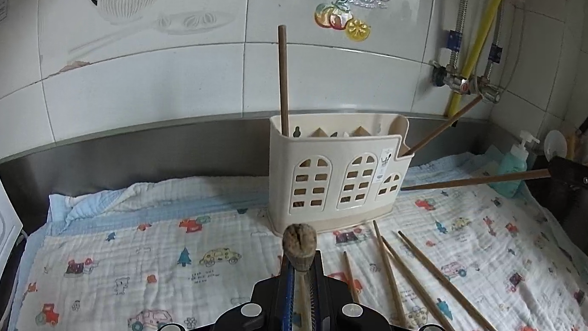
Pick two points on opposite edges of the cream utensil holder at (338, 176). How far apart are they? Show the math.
Actual size ≈ 15.3 cm
Opposite edges: (338, 113), (340, 228)
Apparent size = sqrt((340 - 338)^2 + (228 - 113)^2) = 115 px
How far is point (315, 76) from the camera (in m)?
0.38
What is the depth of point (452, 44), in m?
0.39
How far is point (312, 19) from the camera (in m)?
0.33
